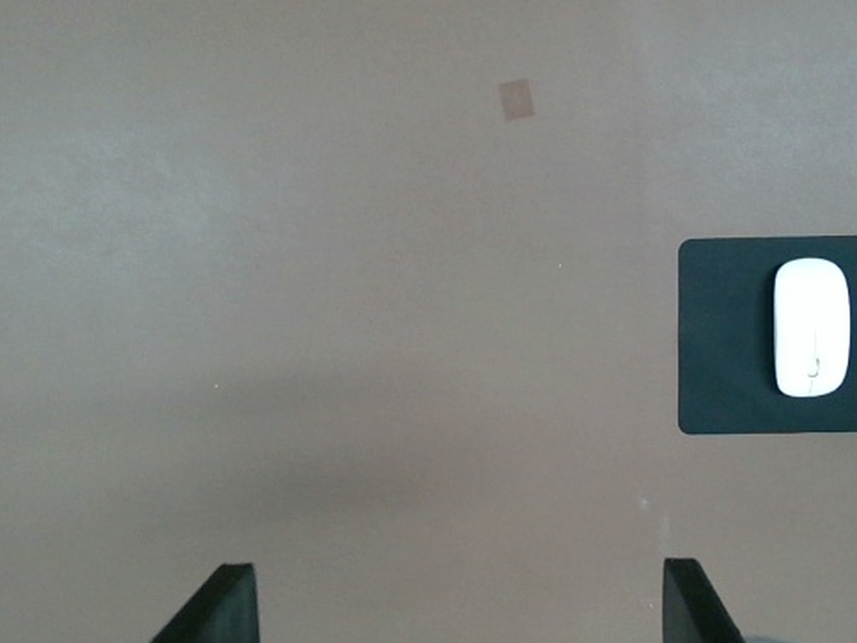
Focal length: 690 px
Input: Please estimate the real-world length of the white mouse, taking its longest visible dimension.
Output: 11.0 centimetres end to end.
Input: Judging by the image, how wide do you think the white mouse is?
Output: The white mouse: about 5.8 centimetres.
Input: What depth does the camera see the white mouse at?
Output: Maybe 53.9 centimetres.
